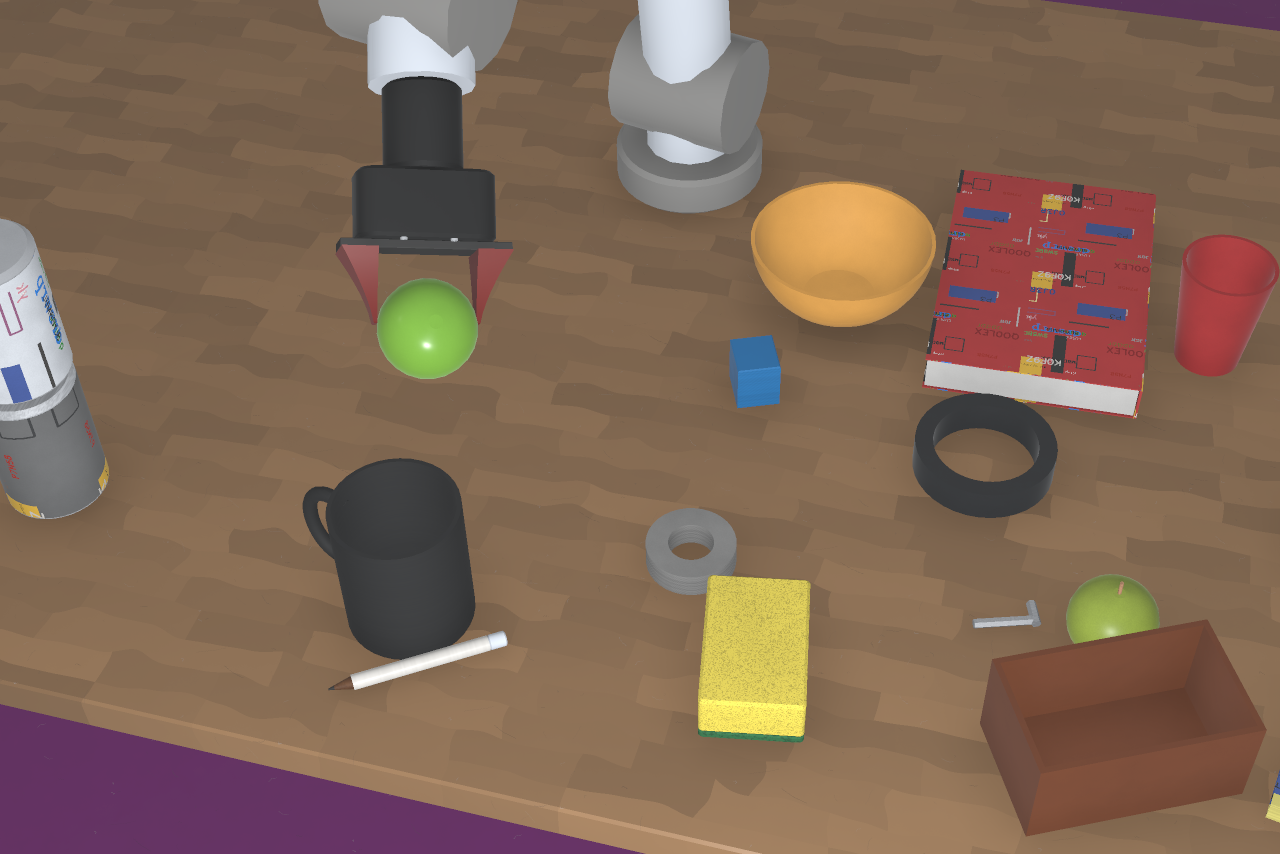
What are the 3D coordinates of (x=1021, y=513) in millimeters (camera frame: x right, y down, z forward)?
(272, 62, 1311)

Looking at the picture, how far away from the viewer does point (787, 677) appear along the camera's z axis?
1168 mm

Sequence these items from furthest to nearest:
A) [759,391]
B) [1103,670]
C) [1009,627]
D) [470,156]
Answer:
[470,156] > [759,391] > [1009,627] > [1103,670]

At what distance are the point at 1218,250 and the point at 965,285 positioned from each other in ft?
0.623

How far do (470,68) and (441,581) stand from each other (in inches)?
13.67

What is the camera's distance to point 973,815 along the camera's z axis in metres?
1.140

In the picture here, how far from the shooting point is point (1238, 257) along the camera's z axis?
54.48 inches

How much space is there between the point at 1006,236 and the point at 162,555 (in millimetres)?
700

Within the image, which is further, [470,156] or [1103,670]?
[470,156]

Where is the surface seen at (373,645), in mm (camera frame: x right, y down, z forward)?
(-178, 146, 1230)

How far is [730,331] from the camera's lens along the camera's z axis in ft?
4.758

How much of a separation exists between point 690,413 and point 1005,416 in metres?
0.233

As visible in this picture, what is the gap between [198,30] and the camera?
5.775 feet

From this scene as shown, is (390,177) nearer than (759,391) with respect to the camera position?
Yes

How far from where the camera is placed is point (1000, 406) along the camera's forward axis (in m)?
1.353

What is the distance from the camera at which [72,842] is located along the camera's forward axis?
2.011m

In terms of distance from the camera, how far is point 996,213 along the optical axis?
4.912 feet

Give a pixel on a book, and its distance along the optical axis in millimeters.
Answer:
[1044,294], 1428 millimeters
